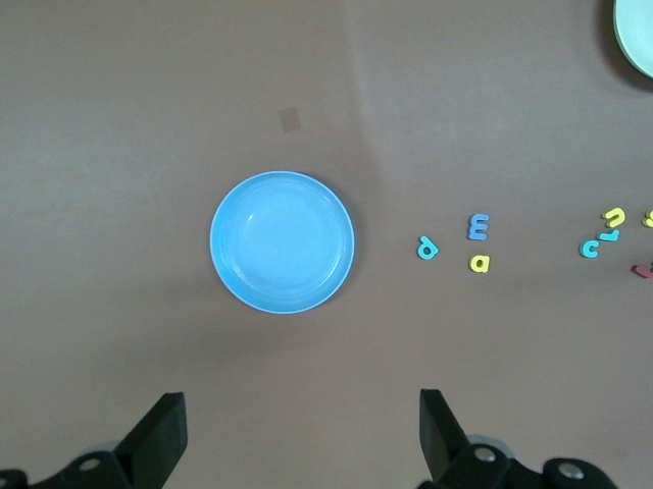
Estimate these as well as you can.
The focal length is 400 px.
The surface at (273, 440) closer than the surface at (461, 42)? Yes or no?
No
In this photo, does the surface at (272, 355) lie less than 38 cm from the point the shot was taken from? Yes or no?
No
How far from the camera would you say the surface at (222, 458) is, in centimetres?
61.9
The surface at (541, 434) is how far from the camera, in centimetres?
60.5
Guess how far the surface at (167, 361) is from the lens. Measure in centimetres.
59.3
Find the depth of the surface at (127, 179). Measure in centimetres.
55.2
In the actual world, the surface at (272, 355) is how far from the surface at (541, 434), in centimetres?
43.1
